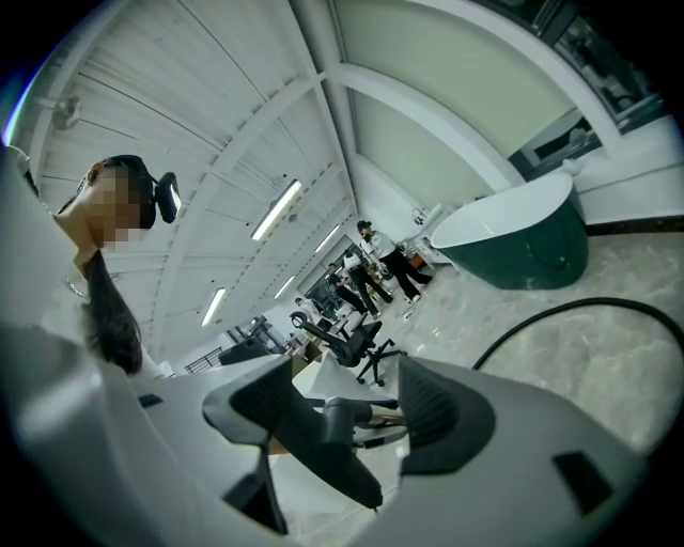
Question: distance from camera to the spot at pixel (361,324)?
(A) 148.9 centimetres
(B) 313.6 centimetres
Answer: (A)

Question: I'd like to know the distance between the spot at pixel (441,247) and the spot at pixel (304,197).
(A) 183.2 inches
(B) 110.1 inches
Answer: (B)

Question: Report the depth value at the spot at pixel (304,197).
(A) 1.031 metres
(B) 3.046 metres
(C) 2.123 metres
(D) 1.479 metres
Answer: (B)

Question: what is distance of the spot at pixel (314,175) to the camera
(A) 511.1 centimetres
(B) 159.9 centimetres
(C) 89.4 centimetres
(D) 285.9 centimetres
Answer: (D)

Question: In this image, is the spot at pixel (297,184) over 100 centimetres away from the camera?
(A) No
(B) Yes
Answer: (B)

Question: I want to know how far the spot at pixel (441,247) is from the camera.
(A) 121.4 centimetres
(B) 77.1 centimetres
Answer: (A)

